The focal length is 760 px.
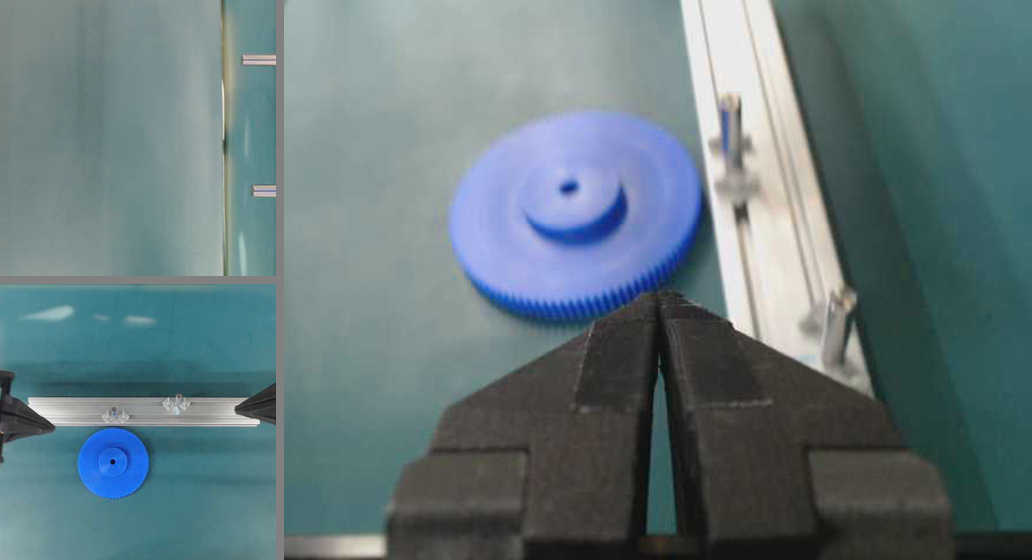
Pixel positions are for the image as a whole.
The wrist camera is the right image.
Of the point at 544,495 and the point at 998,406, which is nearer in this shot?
the point at 544,495

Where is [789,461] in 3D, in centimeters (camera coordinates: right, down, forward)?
(1.5, 1.8, 8.1)

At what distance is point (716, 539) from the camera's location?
0.248 ft

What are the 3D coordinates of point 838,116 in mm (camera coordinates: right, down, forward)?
(117, -111, 480)

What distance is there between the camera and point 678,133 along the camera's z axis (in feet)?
1.595

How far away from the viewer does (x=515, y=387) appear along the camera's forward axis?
10.2 cm

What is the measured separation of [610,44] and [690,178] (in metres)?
0.166

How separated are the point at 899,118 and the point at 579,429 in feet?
1.410

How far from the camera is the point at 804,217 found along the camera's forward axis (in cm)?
41.6

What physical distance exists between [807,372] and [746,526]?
0.106ft

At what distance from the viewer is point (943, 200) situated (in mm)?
430

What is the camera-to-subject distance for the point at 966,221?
0.419 metres

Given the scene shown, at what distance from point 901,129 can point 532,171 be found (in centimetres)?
22.5

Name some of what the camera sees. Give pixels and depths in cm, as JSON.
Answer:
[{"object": "gear", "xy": [577, 210], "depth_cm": 42.1}]

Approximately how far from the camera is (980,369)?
370 mm

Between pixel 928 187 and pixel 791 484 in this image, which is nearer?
pixel 791 484

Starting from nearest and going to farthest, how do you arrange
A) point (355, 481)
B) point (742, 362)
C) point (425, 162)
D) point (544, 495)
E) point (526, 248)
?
point (544, 495) → point (742, 362) → point (355, 481) → point (526, 248) → point (425, 162)

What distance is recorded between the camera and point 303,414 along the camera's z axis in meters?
0.404
